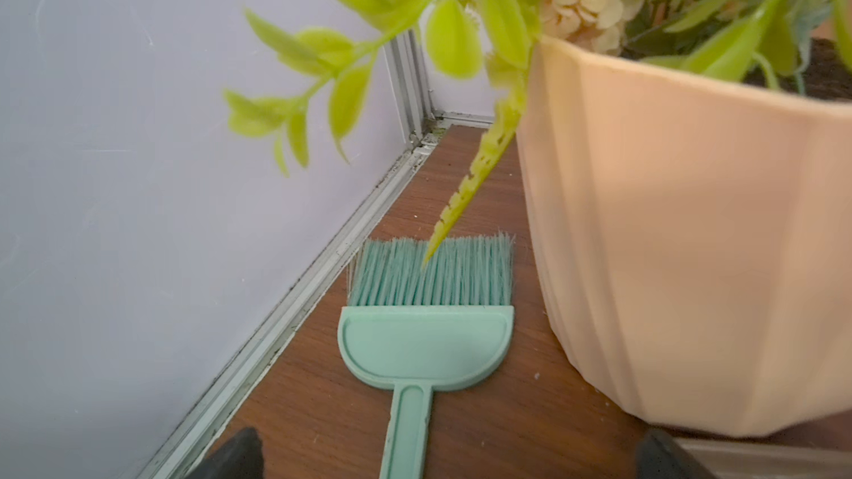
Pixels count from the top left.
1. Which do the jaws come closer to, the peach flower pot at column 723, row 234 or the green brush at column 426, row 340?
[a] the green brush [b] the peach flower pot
b
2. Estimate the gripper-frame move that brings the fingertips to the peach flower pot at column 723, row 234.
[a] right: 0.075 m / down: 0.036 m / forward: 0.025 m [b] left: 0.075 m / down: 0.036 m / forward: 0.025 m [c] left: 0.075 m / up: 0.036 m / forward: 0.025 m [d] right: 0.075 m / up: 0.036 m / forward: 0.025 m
d
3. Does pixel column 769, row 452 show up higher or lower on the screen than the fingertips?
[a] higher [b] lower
b
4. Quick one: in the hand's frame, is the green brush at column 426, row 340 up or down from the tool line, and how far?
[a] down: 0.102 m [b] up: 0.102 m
a
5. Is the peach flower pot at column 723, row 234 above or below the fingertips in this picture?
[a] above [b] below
a
